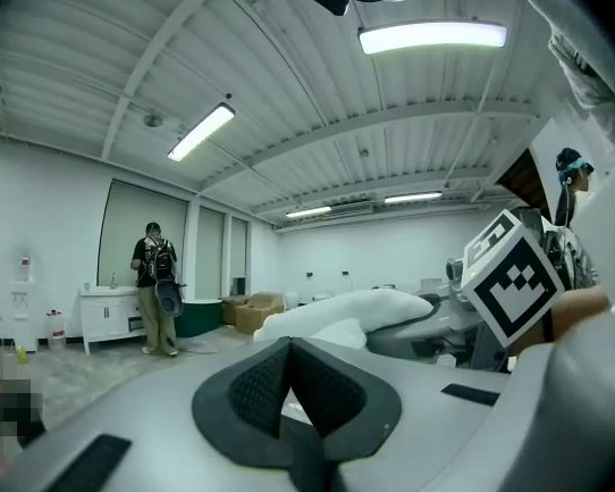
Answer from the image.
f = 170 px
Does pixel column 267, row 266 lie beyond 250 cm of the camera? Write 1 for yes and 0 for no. 1
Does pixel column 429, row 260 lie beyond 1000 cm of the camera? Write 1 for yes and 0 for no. 0
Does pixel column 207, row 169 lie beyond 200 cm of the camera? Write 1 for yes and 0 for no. 1
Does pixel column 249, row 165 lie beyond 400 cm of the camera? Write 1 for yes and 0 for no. 0
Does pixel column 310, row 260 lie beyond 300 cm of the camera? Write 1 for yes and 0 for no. 1
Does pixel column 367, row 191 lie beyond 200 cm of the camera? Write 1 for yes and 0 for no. 1
